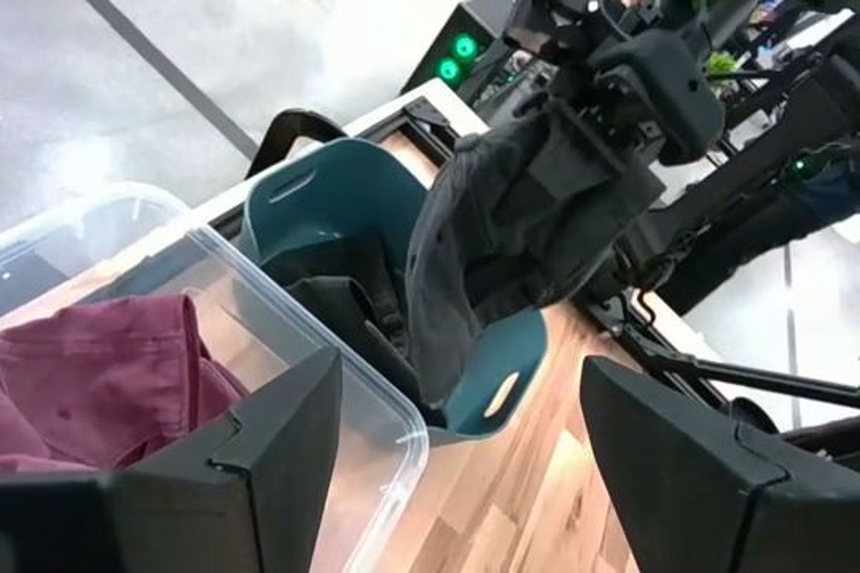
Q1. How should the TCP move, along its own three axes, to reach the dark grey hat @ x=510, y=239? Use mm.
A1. Right 37 mm, then down 26 mm, then forward 222 mm

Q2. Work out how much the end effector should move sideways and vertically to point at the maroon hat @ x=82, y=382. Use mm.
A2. Left 233 mm, then down 109 mm

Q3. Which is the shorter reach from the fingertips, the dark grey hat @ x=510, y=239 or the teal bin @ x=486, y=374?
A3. The dark grey hat

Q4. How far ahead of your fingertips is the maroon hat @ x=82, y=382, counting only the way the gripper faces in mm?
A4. 186 mm

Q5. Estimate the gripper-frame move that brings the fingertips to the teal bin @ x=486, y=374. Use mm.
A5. Right 43 mm, then down 207 mm, then forward 373 mm

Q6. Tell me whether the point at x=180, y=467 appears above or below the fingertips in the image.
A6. Below

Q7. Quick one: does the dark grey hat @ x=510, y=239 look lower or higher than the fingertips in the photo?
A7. Higher

